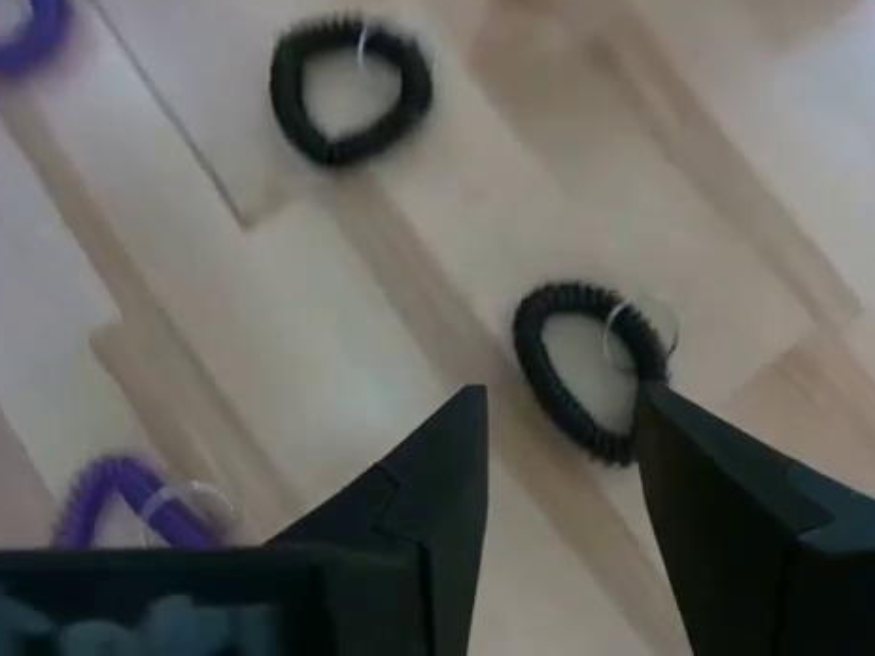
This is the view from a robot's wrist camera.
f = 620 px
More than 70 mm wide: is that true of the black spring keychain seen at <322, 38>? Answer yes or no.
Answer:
no
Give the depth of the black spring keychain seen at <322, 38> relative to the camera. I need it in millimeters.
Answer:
197 mm
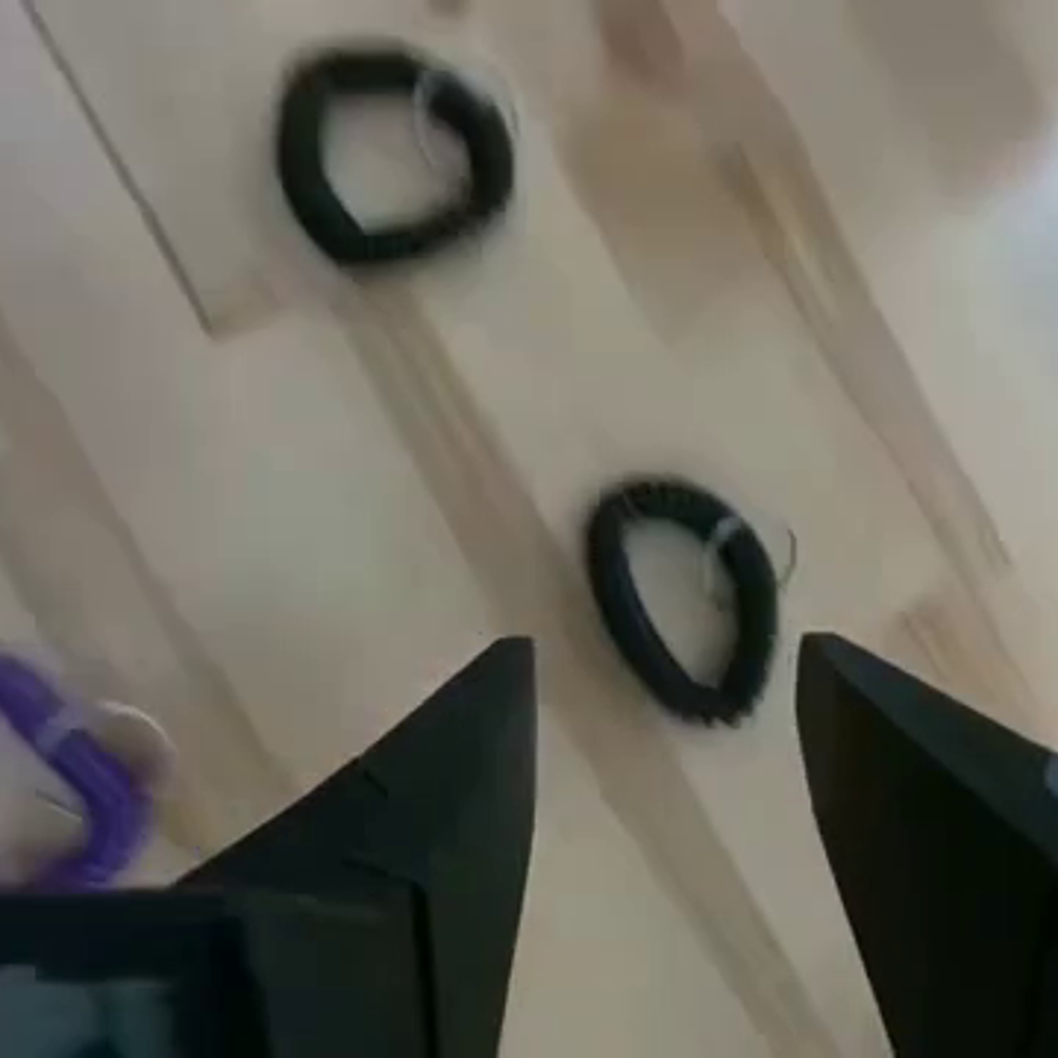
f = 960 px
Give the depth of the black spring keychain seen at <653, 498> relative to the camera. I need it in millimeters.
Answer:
217 mm
